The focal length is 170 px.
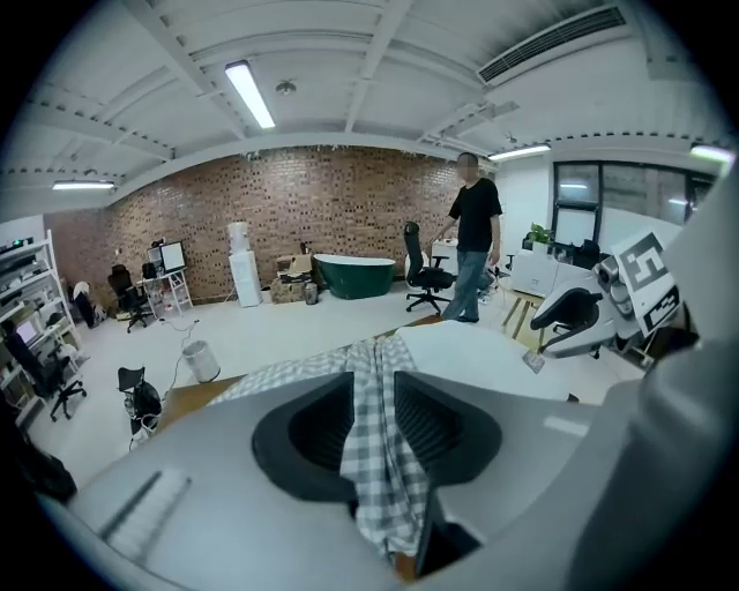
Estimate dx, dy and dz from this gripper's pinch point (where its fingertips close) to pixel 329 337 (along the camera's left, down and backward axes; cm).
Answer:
(47.3, 47.7, -167.8)

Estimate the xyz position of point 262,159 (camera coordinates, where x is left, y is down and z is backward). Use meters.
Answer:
(1.763, -2.039, -2.140)

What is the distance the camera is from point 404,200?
121.87 inches

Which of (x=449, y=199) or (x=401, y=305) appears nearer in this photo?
(x=401, y=305)

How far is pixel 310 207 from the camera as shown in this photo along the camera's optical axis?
2.627 meters

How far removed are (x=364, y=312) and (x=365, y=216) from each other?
171.6cm

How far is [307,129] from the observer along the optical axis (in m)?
2.177

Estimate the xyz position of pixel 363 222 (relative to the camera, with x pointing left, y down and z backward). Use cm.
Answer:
(18.3, -115.7, -297.6)

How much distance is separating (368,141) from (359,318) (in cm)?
294.7

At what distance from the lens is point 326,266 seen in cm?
246.3

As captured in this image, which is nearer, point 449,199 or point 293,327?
point 293,327

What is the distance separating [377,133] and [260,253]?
2936 millimetres

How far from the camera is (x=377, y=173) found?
2.794m

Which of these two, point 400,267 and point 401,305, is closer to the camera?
point 401,305

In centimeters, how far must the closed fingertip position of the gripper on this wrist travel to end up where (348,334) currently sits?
181.2

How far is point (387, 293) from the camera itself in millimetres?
2885

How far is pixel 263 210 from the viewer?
7.874 ft

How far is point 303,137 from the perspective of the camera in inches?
86.65

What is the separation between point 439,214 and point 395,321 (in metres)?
2.632

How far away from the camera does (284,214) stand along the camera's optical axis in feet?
8.285

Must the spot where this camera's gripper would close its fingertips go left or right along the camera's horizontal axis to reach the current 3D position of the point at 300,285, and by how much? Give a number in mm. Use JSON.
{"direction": "left", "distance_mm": 1113}

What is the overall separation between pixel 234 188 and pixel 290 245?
1.332 metres

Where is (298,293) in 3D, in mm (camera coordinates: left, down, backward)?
(1151, 93, -2564)

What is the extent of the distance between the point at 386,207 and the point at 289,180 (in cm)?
171.9

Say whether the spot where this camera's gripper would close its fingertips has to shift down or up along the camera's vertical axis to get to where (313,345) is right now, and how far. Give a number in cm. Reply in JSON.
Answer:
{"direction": "down", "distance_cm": 52.9}
